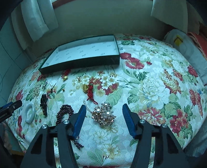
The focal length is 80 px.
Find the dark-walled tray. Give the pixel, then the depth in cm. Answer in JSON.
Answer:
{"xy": [82, 63], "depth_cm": 23.4}

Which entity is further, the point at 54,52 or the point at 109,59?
the point at 54,52

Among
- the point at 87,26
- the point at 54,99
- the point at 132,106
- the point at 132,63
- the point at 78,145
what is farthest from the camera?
the point at 87,26

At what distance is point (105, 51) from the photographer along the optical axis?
0.957 feet

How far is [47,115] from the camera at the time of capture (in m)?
0.162

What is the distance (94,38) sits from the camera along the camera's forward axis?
0.348 m

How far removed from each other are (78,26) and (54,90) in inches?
21.11

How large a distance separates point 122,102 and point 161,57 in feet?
0.838

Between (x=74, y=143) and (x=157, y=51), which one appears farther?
(x=157, y=51)

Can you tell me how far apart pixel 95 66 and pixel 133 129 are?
21.4cm

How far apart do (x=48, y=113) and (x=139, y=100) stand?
231 mm

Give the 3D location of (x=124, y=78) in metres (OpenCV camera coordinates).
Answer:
(0.053, -0.022, 0.202)

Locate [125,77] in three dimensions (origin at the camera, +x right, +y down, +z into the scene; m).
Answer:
(0.057, -0.024, 0.204)

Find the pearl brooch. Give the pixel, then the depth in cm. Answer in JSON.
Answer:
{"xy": [104, 113], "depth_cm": 14.4}

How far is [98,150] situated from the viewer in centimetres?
11.0

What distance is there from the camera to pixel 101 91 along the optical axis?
18.6 cm

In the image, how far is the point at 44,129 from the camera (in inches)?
2.13

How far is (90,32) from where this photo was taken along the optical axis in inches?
20.06

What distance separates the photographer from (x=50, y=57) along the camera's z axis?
31.7cm
